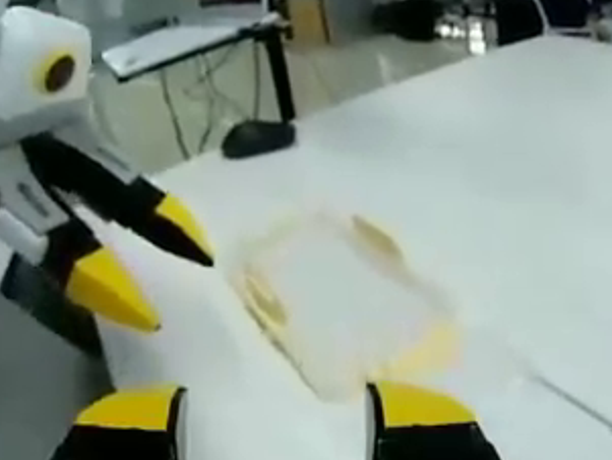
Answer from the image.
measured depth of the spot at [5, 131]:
7 inches
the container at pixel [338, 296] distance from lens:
12 inches
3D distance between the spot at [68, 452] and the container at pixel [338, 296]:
10 inches
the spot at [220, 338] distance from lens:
11 inches
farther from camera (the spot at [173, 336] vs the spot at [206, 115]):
the spot at [206, 115]
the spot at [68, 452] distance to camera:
3 inches
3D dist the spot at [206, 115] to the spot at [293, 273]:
30 inches
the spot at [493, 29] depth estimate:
148 inches
